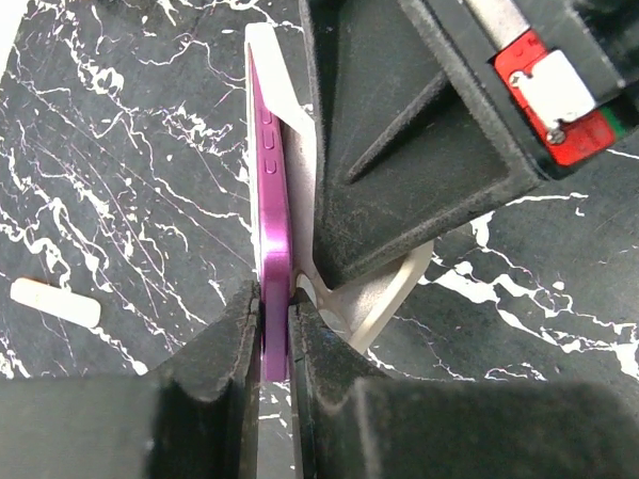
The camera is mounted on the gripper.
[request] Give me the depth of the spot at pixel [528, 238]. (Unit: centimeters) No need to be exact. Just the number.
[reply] 23
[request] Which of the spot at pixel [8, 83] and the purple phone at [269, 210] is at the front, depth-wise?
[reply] purple phone at [269, 210]
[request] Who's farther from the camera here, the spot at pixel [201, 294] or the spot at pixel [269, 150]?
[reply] spot at pixel [201, 294]
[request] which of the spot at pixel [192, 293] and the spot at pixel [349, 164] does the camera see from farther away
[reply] spot at pixel [192, 293]
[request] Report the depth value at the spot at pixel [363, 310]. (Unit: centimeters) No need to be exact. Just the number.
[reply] 13
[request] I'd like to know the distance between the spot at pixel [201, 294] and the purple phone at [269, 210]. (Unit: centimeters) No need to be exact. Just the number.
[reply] 22
